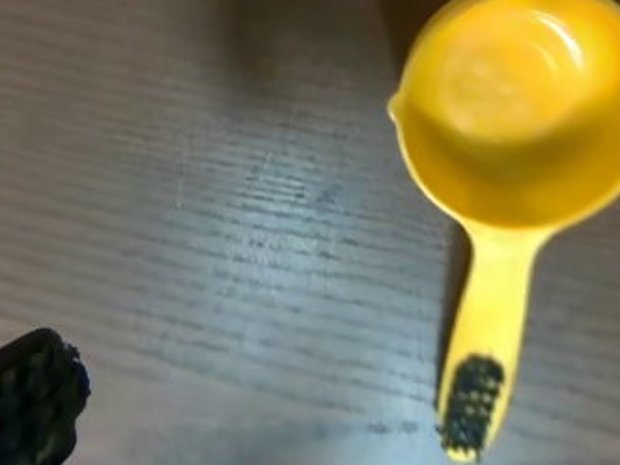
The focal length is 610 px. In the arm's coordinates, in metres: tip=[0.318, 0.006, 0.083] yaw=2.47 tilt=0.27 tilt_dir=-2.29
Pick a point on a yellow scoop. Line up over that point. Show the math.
Yellow scoop: pixel (527, 114)
Going straight down, the gripper lands at: (362, 207)
Offset right in the picture ~ 0.046 m
Offset up in the picture ~ 0.030 m
Picture right, in the arm's axes = (cos(yaw), sin(yaw)) = (cos(2.47), sin(2.47)) = (-0.783, 0.622)
Picture up, in the arm's axes = (-sin(yaw), cos(yaw)) = (-0.622, -0.783)
Move = offset right * picture right + offset up * picture up = 0.046 * (-0.783, 0.622) + 0.030 * (-0.622, -0.783) = (-0.055, 0.005) m
New position = tip + move = (0.318, 0.006) + (-0.055, 0.005) = (0.263, 0.011) m
Distance to move = sqrt((-0.055)**2 + 0.005**2) = 0.055 m
Lined up to begin with (within 0.02 m)? 0.055 >= 0.02, so no
